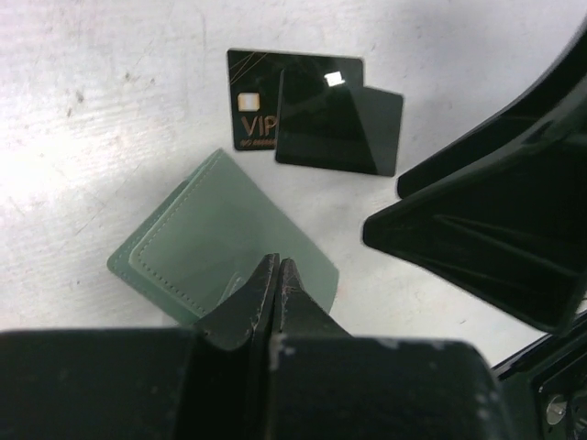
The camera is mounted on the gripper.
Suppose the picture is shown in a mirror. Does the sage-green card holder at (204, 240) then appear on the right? Yes.
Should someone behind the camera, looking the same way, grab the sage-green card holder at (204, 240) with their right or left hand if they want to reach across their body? Right.
